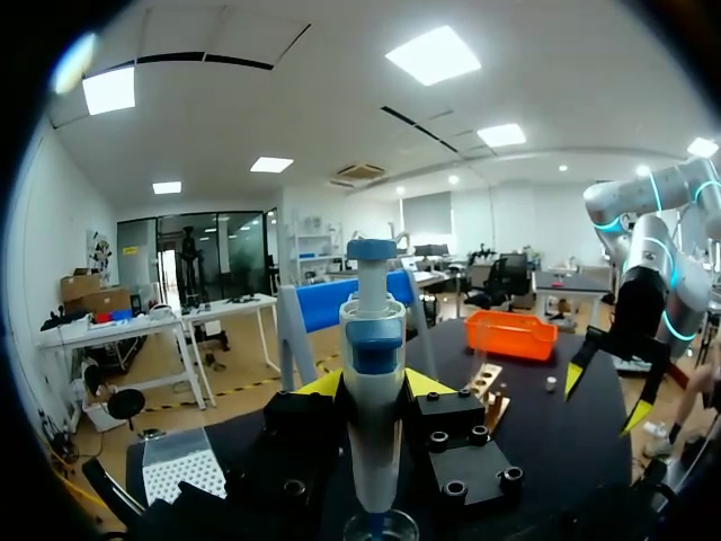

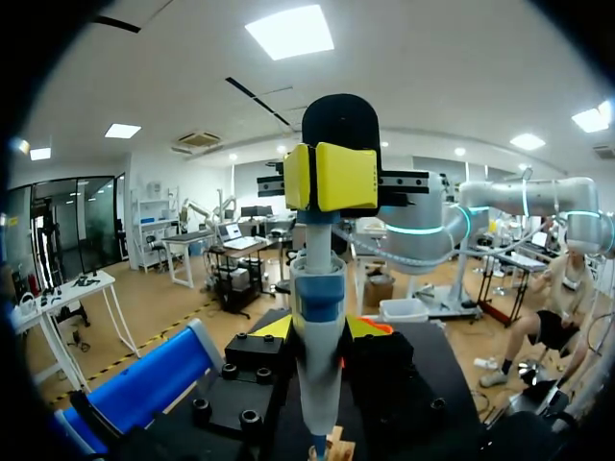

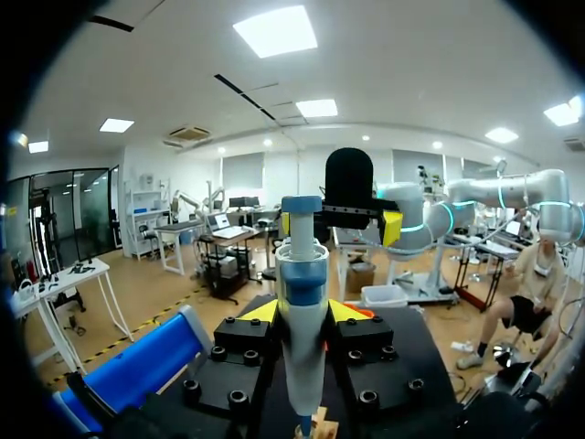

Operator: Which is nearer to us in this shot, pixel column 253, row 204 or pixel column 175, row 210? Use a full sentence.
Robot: Measured from the camera, the closer of pixel column 253, row 204 and pixel column 175, row 210 is pixel column 175, row 210.
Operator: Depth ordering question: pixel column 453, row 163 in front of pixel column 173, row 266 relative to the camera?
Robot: No.
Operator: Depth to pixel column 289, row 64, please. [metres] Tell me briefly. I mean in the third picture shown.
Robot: The scene depth at pixel column 289, row 64 is 1.51 meters.
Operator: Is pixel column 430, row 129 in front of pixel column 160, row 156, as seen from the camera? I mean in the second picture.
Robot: Yes.
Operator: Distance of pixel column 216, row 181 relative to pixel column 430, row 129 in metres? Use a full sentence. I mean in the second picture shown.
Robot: Taking depth into account, pixel column 430, row 129 and pixel column 216, row 181 are 5.67 meters apart.
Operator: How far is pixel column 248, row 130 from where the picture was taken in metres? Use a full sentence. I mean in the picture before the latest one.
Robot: From the lens, pixel column 248, row 130 is about 3.26 meters away.
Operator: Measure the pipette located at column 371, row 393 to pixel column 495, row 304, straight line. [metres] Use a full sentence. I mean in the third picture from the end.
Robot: The pipette located at column 371, row 393 and pixel column 495, row 304 sit about 2.64 meters from each other.
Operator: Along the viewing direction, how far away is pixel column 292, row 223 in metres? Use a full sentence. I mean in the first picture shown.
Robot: The picture puts pixel column 292, row 223 at a depth of 4.76 meters.
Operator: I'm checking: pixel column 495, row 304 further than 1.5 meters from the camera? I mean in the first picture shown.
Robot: Yes.
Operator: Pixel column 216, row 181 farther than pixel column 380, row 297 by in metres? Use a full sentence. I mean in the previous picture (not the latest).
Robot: The distance from the camera to pixel column 216, row 181 minus the distance to pixel column 380, row 297 comes out to 3.19 meters.
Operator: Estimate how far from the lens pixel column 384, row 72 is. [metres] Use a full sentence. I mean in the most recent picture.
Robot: The estimated depth of pixel column 384, row 72 from the camera is 1.50 meters.
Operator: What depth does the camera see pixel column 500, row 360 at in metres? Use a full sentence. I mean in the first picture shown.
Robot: Relative to the camera, pixel column 500, row 360 sits at a depth of 0.58 meters.
